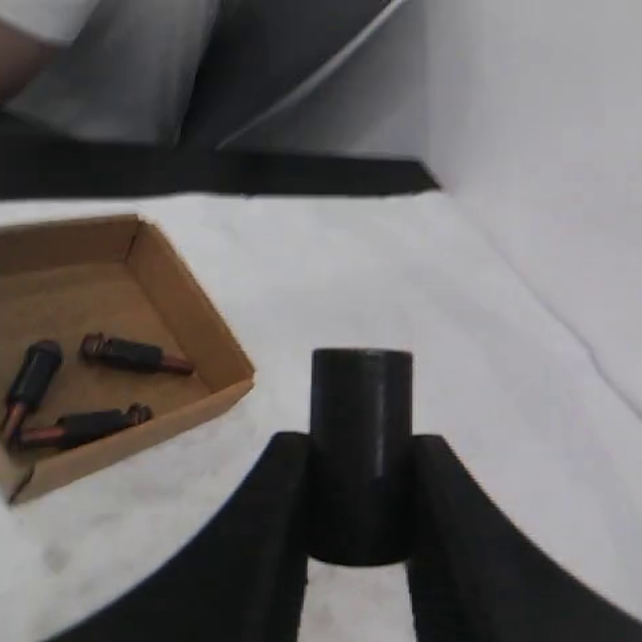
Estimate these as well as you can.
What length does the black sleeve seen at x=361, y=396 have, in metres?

Approximately 0.032 m.

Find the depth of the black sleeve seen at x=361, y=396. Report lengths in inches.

Approximately 4.1 in.

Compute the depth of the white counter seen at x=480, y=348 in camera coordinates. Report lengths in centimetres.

Approximately 69.7 cm.

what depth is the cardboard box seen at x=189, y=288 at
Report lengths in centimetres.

Approximately 46.4 cm.

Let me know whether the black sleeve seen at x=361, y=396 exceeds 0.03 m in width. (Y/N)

N.

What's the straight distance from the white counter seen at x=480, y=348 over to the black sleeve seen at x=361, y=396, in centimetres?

Approximately 61.0 cm.

